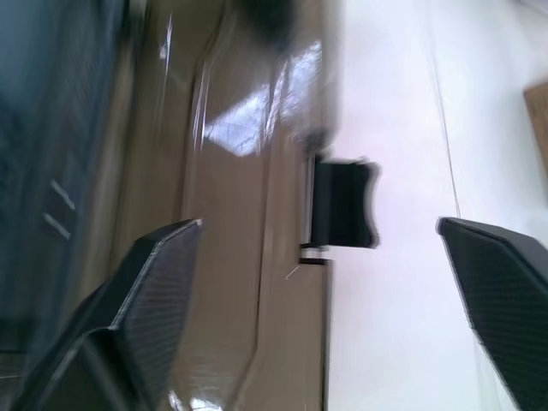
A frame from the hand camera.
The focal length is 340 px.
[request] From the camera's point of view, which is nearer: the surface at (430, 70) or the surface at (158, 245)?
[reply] the surface at (158, 245)
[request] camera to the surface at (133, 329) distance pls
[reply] 60mm
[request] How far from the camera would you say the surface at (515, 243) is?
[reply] 72mm
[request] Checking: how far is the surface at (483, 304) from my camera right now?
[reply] 80mm
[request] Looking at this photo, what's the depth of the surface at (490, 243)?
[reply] 76mm
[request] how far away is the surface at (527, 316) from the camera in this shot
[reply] 65mm
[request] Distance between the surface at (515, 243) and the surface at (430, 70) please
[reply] 292mm
